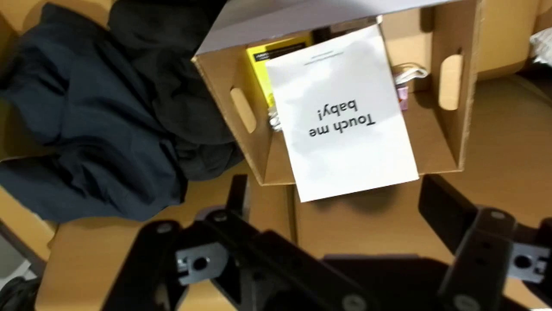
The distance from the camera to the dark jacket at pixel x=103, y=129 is 0.629 m.
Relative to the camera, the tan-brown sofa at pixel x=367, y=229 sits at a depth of 0.601 m.
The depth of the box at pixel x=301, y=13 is 0.467 m.
